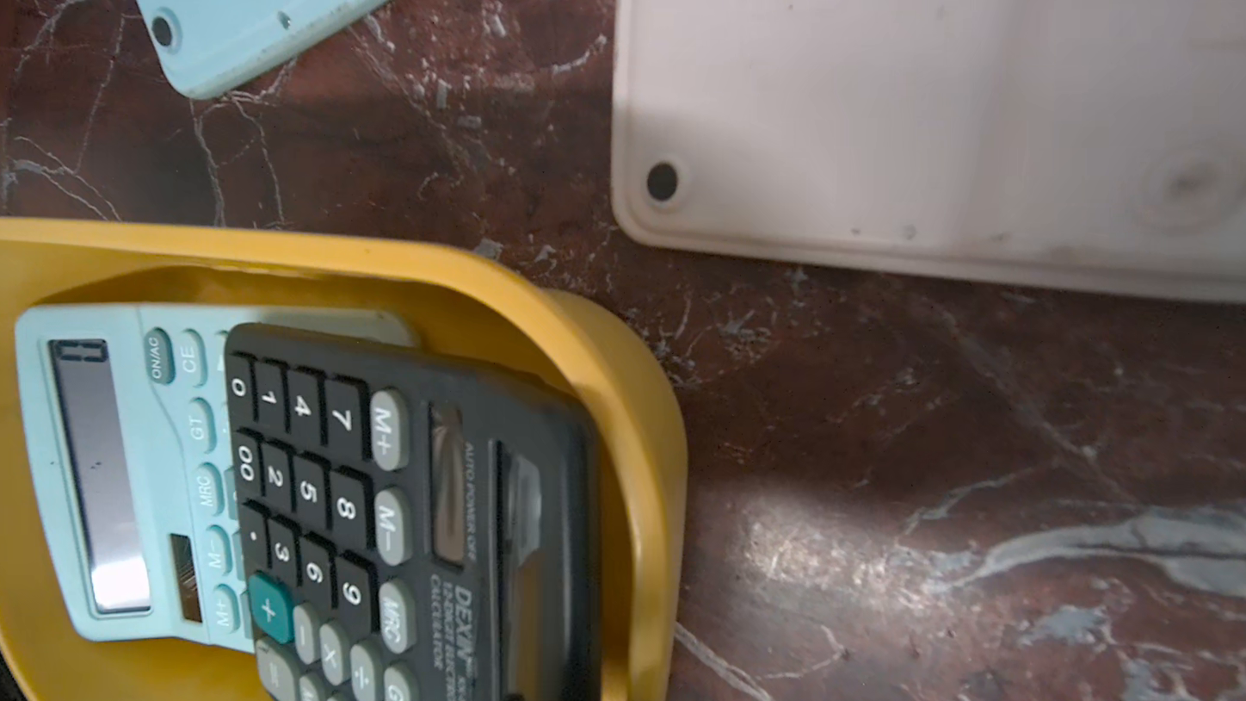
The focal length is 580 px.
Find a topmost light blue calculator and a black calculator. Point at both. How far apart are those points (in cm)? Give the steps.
Topmost light blue calculator: at (118, 368), depth ≈ 19.5 cm
Black calculator: at (416, 465), depth ≈ 12.3 cm
Gap across the image ≈ 12.2 cm
Depth gap = 19.5 − 12.3 = 7.2 cm
Straight-line distance = √(gap across the image² + depth gap²) = √(12.2² + 7.2²) = 14.2 cm
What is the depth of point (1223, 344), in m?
0.11
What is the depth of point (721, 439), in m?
0.15
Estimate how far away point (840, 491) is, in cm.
14.2
